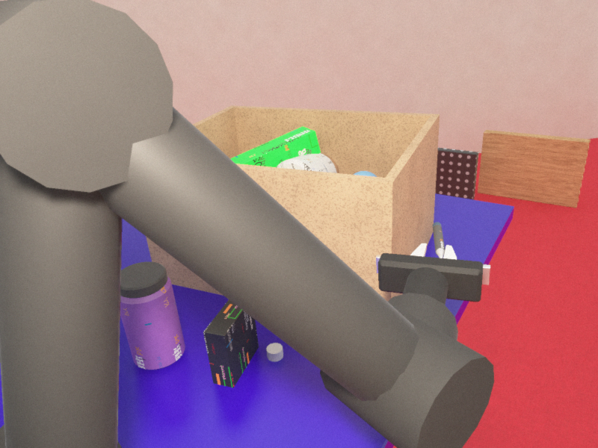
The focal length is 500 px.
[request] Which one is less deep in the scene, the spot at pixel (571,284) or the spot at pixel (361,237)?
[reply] spot at pixel (361,237)
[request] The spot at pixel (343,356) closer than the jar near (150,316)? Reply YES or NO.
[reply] YES.
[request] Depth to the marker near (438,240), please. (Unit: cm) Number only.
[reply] 60
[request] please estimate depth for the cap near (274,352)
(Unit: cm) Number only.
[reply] 65
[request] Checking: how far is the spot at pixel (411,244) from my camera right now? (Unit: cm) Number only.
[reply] 75
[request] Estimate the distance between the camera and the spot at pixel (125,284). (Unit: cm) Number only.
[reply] 60
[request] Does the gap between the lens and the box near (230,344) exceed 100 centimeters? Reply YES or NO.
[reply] NO.
